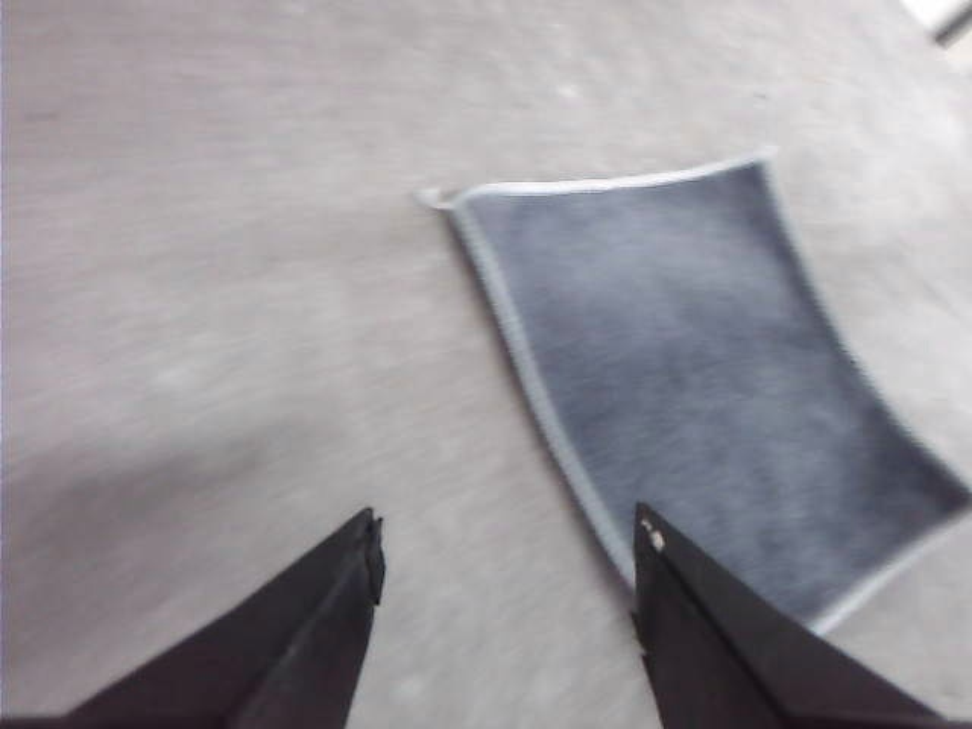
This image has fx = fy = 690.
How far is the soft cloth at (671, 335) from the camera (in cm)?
34.8
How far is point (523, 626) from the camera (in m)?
0.260
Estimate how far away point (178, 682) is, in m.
0.073
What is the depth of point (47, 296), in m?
0.230
